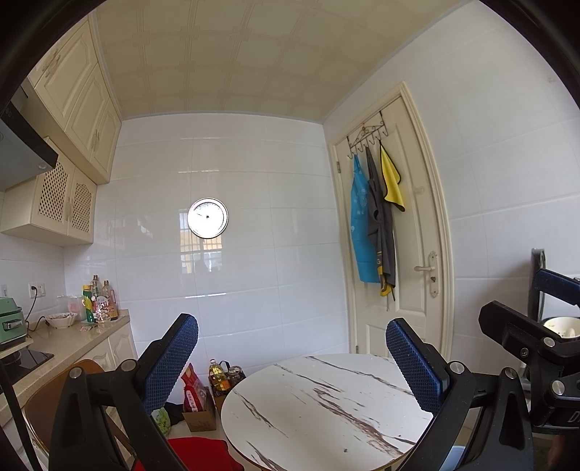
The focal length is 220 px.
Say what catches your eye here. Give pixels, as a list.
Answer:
- counter [73,341]

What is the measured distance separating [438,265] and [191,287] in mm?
1563

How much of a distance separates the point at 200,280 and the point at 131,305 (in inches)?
22.27

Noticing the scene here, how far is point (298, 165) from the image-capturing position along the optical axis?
185.9 centimetres

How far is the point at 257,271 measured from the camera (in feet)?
5.358

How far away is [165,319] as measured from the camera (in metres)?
1.343

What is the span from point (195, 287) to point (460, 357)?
67.24 inches

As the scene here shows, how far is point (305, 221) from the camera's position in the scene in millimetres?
1814

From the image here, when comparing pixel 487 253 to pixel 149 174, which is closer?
pixel 487 253

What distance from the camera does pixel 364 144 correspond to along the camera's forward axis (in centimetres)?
157.1

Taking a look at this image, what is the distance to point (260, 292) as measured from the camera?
5.318 feet

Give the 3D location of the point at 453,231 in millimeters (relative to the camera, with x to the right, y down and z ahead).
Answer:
(822, -39, 942)

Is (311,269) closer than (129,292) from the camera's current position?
No

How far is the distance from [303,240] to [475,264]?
1.249m

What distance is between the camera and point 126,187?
133.1 cm

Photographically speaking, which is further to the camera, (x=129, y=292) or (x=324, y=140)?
(x=324, y=140)

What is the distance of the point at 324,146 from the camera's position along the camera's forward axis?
1985 millimetres

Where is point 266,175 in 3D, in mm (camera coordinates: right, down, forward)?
(-195, -506, 1746)
